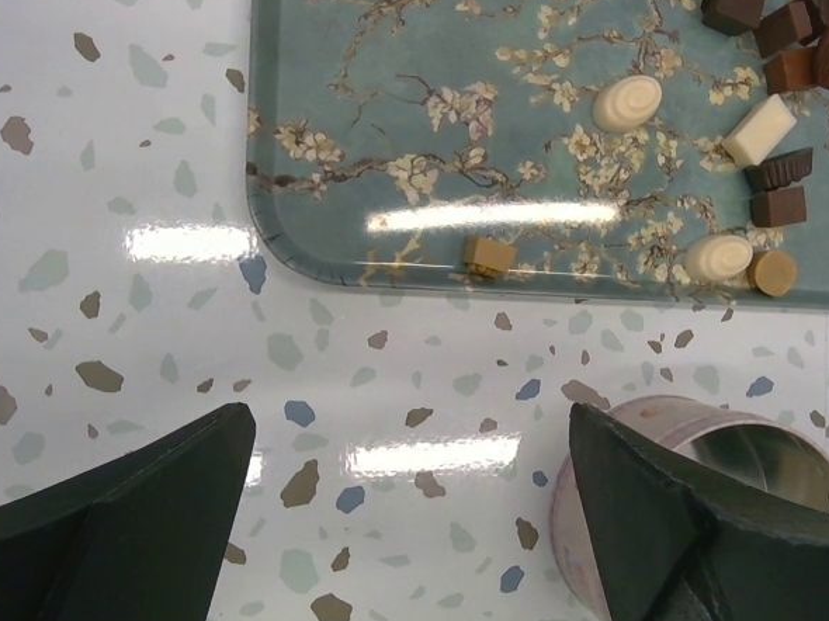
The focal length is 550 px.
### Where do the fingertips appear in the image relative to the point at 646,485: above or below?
above

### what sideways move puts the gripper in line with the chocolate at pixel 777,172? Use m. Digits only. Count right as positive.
+0.194

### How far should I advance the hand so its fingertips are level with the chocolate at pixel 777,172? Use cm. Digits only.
17.7

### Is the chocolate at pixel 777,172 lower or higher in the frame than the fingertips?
higher

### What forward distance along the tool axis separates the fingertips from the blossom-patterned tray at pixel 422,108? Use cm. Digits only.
18.3

